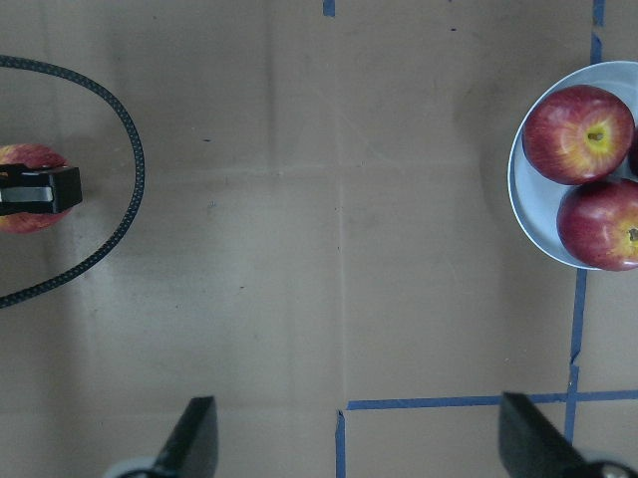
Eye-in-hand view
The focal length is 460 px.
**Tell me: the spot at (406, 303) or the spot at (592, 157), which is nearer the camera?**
the spot at (592, 157)

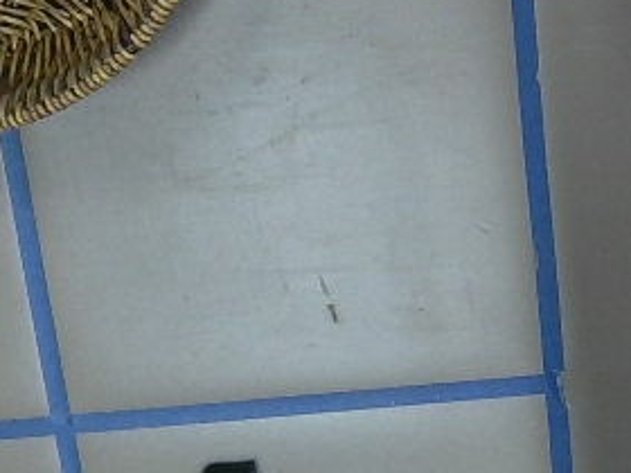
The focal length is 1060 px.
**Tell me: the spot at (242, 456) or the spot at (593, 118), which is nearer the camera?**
the spot at (593, 118)

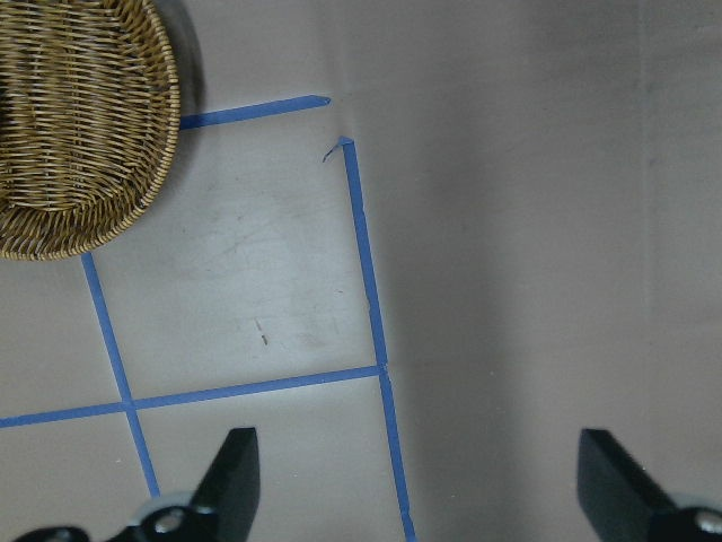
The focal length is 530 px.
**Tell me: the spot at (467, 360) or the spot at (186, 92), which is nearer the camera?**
the spot at (186, 92)

